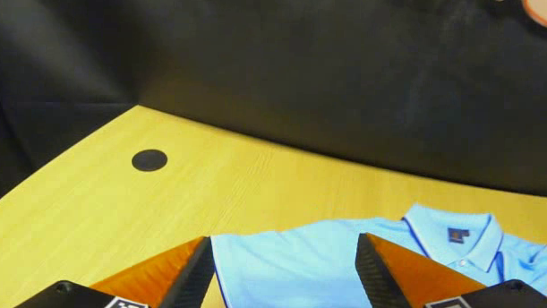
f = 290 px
* **closest to lens, the wooden table near (74, 215) or the light blue polo shirt near (307, 295):** The light blue polo shirt
* **distance from camera to pixel (415, 22):** 28.0 cm
* **Euclidean pixel (243, 55)–the light blue polo shirt near (307, 295):** 34.3 cm
